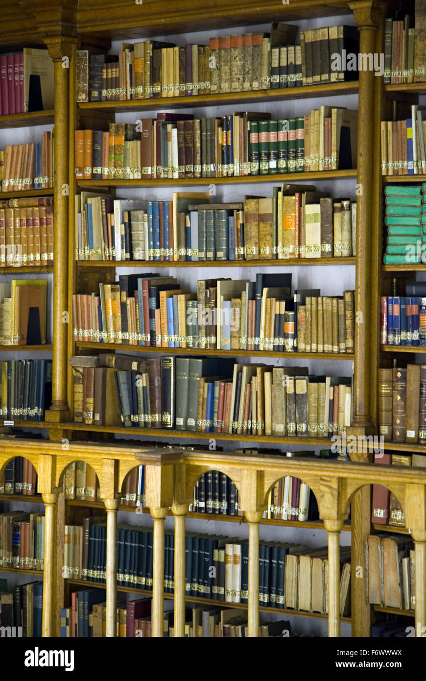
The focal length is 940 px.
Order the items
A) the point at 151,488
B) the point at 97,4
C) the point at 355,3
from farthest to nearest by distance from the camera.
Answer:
the point at 97,4
the point at 355,3
the point at 151,488

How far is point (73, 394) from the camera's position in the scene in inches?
200

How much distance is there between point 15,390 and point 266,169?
1.90 m

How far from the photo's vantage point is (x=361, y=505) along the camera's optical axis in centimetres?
427

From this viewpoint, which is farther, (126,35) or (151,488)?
(126,35)

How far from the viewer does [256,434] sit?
453 centimetres

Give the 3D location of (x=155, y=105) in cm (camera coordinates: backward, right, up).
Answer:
(-485, -30, 121)

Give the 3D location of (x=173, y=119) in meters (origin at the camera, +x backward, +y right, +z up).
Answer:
(-4.82, -0.20, 1.13)

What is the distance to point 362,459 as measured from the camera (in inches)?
167

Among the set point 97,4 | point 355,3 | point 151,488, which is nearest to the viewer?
point 151,488

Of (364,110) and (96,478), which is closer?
(364,110)

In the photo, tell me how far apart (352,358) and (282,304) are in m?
0.42

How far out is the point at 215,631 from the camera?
4645 mm

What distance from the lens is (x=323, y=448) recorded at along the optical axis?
459cm

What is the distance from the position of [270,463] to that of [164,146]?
2.58m

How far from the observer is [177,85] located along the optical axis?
473cm

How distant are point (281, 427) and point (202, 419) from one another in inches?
16.8

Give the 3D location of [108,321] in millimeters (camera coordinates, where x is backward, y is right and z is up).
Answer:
(-4961, -547, 99)

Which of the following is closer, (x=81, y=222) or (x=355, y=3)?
(x=355, y=3)

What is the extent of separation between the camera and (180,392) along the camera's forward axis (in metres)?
4.72

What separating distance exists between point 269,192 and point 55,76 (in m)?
1.30

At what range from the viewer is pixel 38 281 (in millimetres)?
5410

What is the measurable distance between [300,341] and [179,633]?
1.98m
